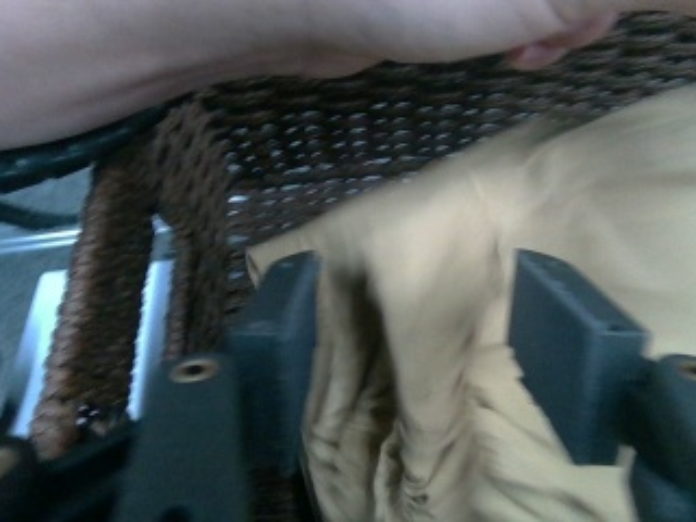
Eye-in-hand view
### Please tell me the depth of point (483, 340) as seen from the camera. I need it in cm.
21.3 cm

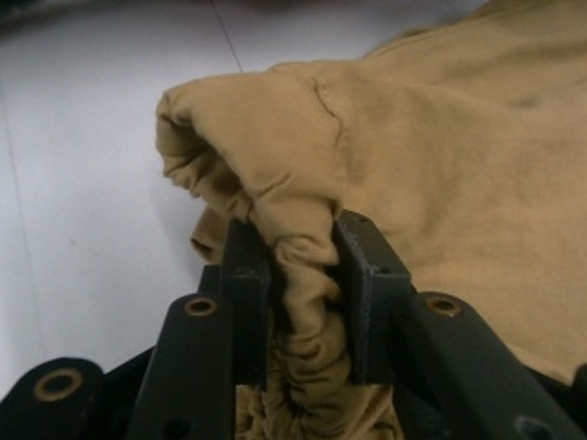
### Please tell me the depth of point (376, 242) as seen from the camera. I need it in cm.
7.9 cm

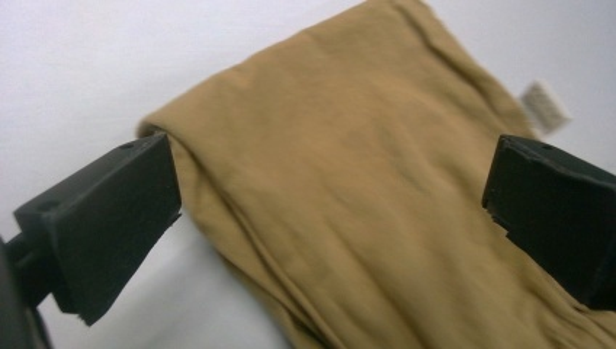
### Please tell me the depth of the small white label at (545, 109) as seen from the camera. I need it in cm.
15.2 cm

